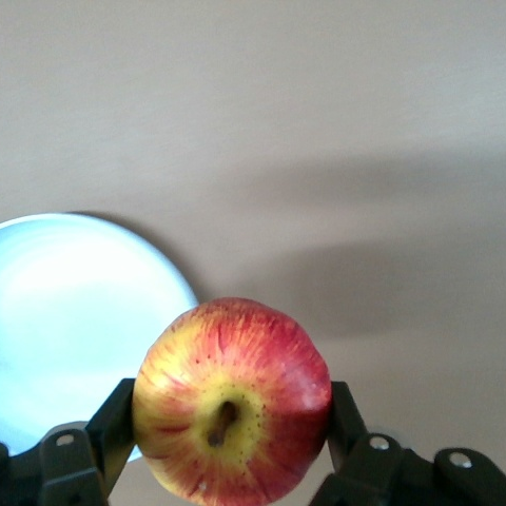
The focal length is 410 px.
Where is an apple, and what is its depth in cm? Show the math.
Location: (231, 400)
Opposite edges: (133, 401), (330, 401)
Size in the image = 330 − 133 = 197 px
Physical size ≈ 6.5 cm
Distance from the camera = focal length × physical size ÷ size in the image = 410 × 6.5 ÷ 197 = 13.5 cm
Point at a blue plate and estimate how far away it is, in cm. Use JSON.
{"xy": [46, 310], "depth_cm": 30.5}
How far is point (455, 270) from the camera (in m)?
0.309
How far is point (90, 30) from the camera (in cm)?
27.0
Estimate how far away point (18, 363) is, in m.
0.314
